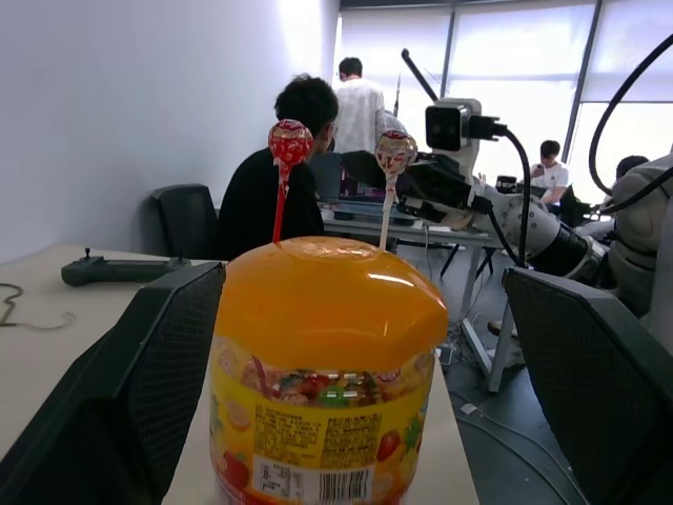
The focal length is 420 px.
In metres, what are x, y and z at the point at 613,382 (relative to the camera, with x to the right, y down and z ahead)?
(0.044, 0.020, 0.064)

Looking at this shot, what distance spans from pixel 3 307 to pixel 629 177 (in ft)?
2.738

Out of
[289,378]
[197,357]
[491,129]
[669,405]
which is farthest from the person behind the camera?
[491,129]

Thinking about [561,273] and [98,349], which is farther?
[561,273]

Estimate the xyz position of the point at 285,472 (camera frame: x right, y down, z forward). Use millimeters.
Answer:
(-24, 105, 197)

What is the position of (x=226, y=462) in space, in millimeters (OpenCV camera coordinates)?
(-57, 108, 214)

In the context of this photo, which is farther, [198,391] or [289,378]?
[289,378]

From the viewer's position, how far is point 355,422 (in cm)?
19.1

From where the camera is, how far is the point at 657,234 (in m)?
0.366

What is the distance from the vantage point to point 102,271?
2.449ft

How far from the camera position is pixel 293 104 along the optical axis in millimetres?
1169

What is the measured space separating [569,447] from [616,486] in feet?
0.036

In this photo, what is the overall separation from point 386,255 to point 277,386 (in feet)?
0.309

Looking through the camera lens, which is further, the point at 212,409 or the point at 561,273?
the point at 561,273

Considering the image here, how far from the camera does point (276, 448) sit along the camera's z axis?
0.640ft

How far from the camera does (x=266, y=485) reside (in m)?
0.201

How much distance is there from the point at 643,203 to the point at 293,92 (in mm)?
983

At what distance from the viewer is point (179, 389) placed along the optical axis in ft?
0.240

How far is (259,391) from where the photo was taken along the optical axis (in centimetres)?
19.2

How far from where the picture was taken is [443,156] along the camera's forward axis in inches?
15.44

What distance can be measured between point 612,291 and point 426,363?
0.329m

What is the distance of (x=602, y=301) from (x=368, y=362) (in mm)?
125

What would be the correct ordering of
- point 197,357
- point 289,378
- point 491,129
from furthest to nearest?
1. point 491,129
2. point 289,378
3. point 197,357
